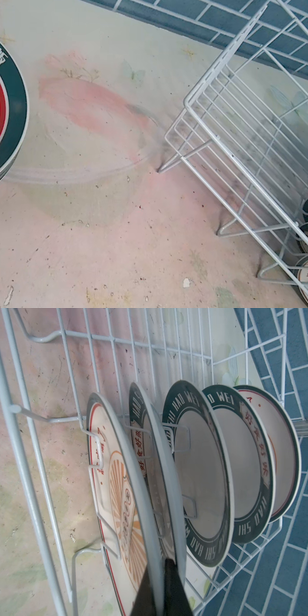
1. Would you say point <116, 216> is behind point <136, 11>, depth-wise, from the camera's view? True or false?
False
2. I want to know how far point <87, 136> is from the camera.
Approximately 14.8 inches
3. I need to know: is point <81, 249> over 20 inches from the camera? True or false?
False
